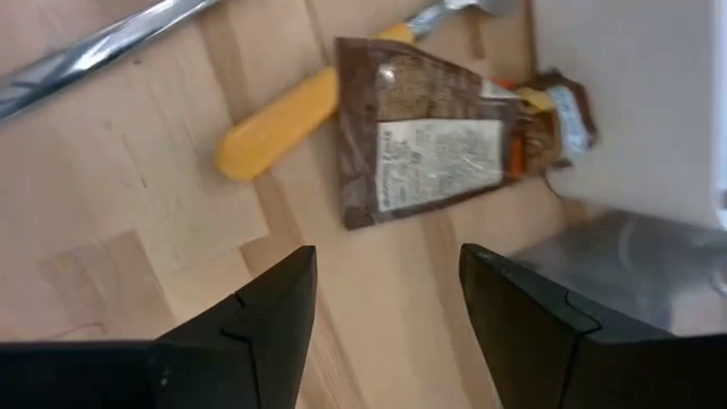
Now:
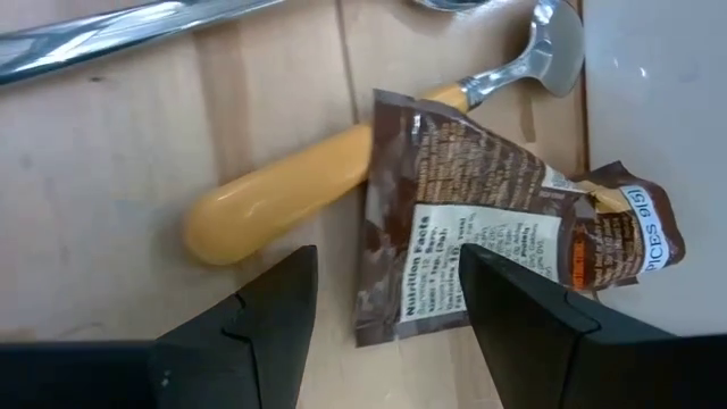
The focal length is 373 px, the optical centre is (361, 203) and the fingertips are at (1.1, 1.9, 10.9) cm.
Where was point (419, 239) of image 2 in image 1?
[384, 149]
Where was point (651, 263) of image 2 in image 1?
[571, 147]
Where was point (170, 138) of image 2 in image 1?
[193, 95]
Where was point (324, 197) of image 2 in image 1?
[308, 125]
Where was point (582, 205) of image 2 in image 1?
[517, 108]
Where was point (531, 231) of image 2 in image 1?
[475, 133]
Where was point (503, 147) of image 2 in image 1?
[445, 69]
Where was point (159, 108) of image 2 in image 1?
[182, 75]
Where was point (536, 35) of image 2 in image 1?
out of view
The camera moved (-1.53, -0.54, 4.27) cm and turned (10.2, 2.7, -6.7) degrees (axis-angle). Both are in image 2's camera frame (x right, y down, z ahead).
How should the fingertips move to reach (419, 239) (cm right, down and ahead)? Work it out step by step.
In image 1: (384, 149)
Lens distortion: small
Corrected for the turn = (384, 149) rotated by (-10.2, -2.7, 6.7) degrees = (368, 218)
Parallax in x = 368 - 419 = -51 px
Pixels from centre = 368 - 361 = 7 px
Depth = (focal length × move right - pixels from centre × move ahead) / parallax = (373 × (-1.53) - 7 × 4.27) / (-51) = (-570.69 - 29.89) / (-51) = -600.58 / (-51) = 11.8 cm
Right of the camera = (x - centre x) × depth / focal length = (419 - 361) × 11.8 / 373 = 1.8 cm
Down from the camera = (y - centre y) × depth / focal length = (239 - 203) × 11.8 / 373 = 1.1 cm
From the fingertips = (right, down, depth) - fingertips = (1.8, 1.1, 11.8) - (1.1, 1.9, 10.9) = (0.7, -0.8, 0.9) cm
Would closing now pinch that exact spot? maybe
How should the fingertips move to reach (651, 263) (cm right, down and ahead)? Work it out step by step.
In image 1: (571, 147)
Lens distortion: small
Corrected for the turn = (571, 147) rotated by (-10.2, -2.7, 6.7) degrees = (549, 237)
Parallax in x = 549 - 651 = -102 px
Pixels from centre = 549 - 361 = 188 px
Depth = (focal length × move right - pixels from centre × move ahead) / parallax = (373 × (-1.53) - 188 × 4.27) / (-102) = (-570.69 - 802.76) / (-102) = -1373.45 / (-102) = 13.5 cm
Right of the camera ≈ 10.7 cm
Down from the camera ≈ 2.2 cm
From the fingertips = (right, down, depth) - fingertips = (10.7, 2.2, 13.5) - (1.1, 1.9, 10.9) = (9.6, 0.3, 2.6) cm
Would closing now pinch that exact spot? no
